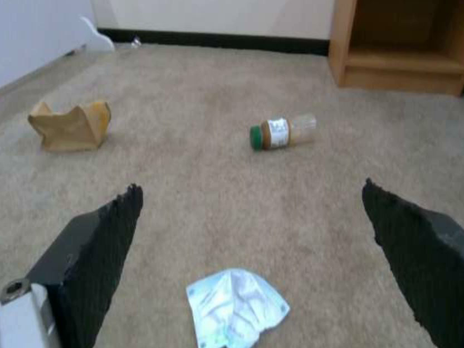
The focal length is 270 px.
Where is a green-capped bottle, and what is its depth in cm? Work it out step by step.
Position in the image: (282, 132)
Edge pixels: (249, 138), (316, 127)
Size in pixels = √((316 − 249)² + (138 − 127)²) = 68 px
Real size ≈ 17.3 cm
Depth = focal length × real size ÷ size in pixels = 270 × 17.3 ÷ 68 = 68.7 cm
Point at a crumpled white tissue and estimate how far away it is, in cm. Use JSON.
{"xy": [235, 310], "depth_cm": 36.5}
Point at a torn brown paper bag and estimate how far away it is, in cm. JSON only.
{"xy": [70, 126], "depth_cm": 63.0}
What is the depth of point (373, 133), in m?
0.727
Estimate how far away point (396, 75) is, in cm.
90.9
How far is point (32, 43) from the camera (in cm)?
98.3
